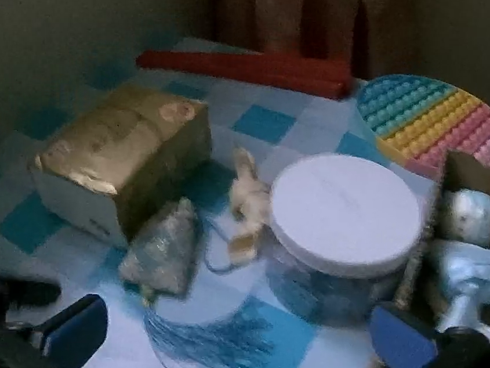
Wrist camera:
Should a gripper that must stay clear of the blue tassel avoid moving right from the gold tissue pack, as seen by the camera?
Answer:
Yes
If you rotated this photo by 180 degrees, would the gold tissue pack be the higher of the two, compared with the blue tassel?
Answer:
No
Suppose someone stood far beyond both objects, looking straight back toward the camera. Which would be farther from them, the red roll or the white-lidded jar?
Answer:
The white-lidded jar
If the gold tissue pack is the target, which direction of camera turn would correct the aim, left or right?
Answer:
Left
If the photo were read like a map with north at the top, which of the gold tissue pack or the blue tassel would be further south?
Answer:
The blue tassel
Were this image turned on its side clockwise, would the white-lidded jar be shown above or below the blue tassel?
Answer:
Below
